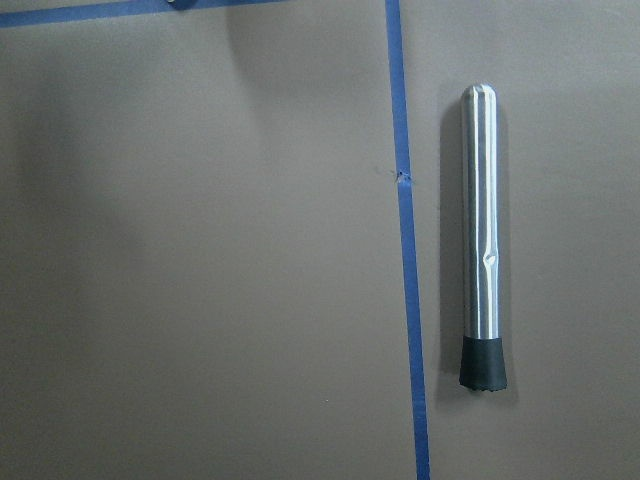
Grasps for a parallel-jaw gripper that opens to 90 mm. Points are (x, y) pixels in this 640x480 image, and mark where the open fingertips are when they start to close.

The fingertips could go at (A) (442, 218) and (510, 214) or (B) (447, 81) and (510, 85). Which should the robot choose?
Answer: A

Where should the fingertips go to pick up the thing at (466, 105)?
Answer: [[445, 238], [507, 238]]

